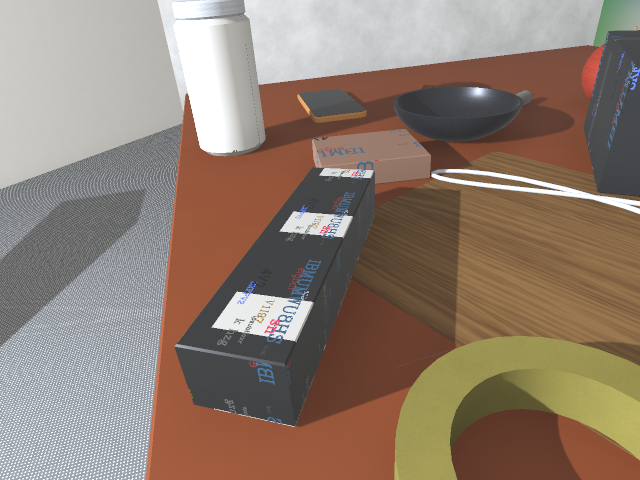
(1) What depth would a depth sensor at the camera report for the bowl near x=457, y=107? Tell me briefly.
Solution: Its depth is about 20.1 inches.
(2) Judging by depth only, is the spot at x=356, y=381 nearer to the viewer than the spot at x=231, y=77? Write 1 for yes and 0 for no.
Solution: 1
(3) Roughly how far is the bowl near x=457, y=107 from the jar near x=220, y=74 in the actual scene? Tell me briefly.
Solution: About 10.8 inches, straight-line.
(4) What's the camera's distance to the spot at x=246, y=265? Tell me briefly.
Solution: I'd say 8.5 inches.
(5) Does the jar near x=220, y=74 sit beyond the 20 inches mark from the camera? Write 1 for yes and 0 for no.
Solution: 0
